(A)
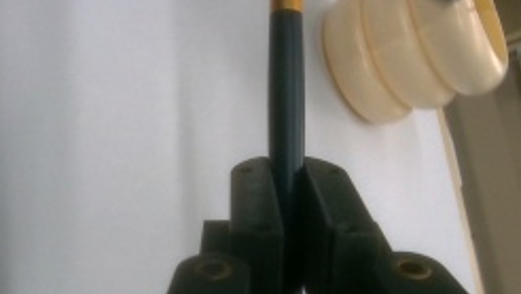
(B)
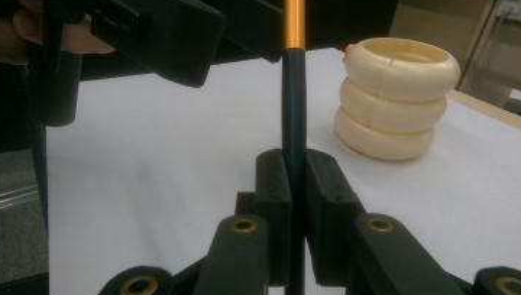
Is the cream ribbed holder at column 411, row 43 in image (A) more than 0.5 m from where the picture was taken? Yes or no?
no
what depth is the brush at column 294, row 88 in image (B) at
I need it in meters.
approximately 0.089 m
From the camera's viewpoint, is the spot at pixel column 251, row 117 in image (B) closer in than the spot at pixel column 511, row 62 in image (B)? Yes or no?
yes
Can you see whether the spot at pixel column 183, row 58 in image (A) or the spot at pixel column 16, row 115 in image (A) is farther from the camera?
the spot at pixel column 183, row 58 in image (A)
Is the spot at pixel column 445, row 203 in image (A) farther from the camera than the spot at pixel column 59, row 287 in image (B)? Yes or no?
yes
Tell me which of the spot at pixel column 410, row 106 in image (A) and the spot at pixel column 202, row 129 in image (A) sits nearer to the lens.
the spot at pixel column 202, row 129 in image (A)
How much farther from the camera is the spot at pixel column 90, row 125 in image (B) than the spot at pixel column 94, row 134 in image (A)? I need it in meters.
0.165 m
